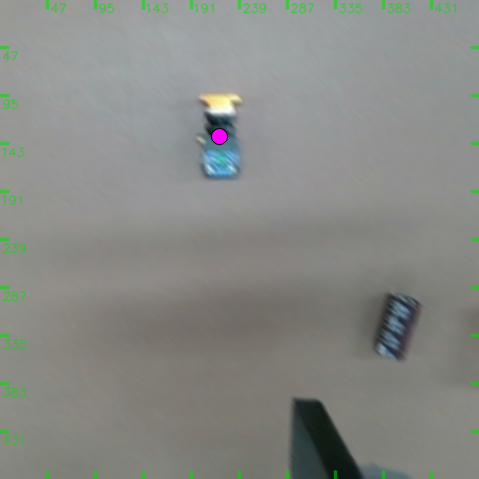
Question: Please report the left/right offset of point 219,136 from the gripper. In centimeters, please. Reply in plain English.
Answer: It's 6.5 centimeters to the right.

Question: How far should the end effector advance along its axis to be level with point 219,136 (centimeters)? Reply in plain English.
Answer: Something like 40.7 centimeters.

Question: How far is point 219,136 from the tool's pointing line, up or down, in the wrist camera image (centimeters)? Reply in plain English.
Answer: I'd say 8.0 centimeters up.

